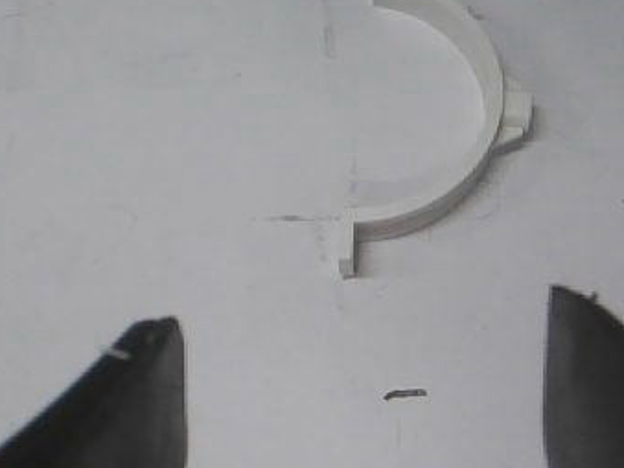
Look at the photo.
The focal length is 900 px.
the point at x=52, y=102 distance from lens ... 15.8 inches
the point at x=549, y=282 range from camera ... 13.9 inches
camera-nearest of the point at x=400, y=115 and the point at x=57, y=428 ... the point at x=57, y=428
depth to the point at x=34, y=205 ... 15.0 inches
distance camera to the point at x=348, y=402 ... 13.5 inches
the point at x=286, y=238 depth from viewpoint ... 14.5 inches
